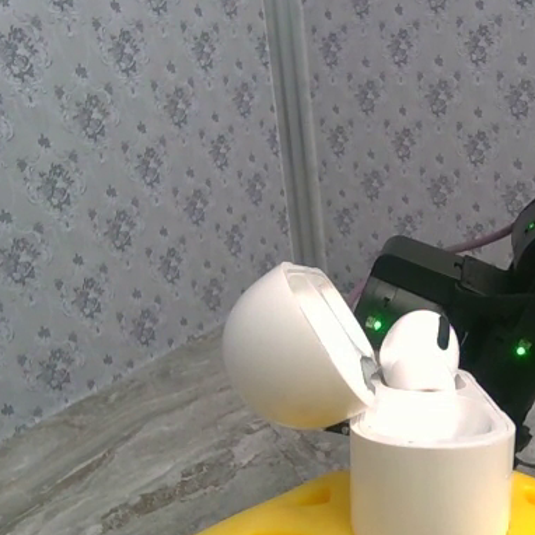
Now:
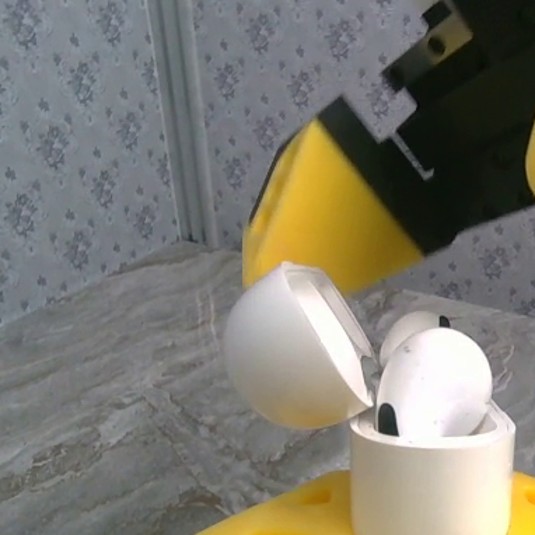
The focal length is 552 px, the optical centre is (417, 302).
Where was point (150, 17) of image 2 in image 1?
[274, 91]
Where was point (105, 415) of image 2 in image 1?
[237, 439]
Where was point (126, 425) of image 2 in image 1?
[255, 448]
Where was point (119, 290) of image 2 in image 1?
hidden
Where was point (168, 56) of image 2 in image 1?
[289, 122]
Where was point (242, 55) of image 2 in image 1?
[352, 117]
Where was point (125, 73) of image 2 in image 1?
[253, 140]
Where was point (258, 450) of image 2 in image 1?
hidden
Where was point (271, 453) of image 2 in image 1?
hidden
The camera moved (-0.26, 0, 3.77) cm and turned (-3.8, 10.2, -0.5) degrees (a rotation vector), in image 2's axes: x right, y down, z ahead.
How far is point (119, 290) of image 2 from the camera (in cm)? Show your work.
Same point in image 1: hidden, so can't triangulate
Depth by eye ≈ 67.5 cm
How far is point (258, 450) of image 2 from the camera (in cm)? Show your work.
Same point in image 1: hidden, so can't triangulate
Depth by eye ≈ 45.3 cm
